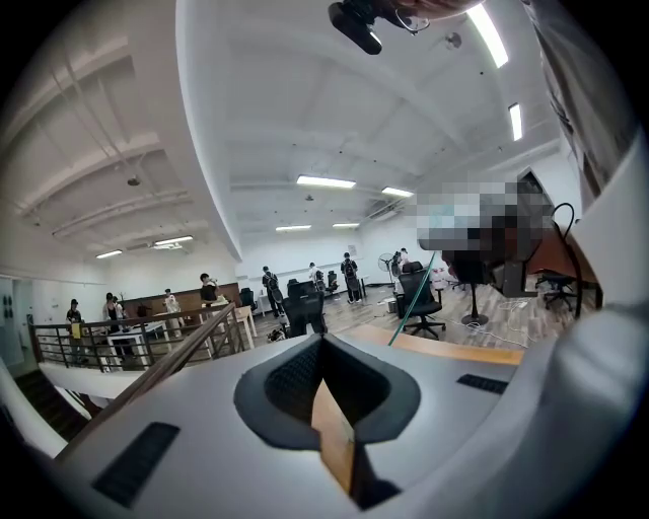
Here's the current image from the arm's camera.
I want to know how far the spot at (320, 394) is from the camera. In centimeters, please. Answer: about 46.4 cm
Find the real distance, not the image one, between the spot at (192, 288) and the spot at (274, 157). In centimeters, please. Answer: about 467.3 cm
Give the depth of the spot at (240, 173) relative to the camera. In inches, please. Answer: about 101.5 in
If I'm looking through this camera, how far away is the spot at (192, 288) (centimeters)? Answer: about 401.7 cm
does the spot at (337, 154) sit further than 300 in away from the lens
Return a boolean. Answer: false
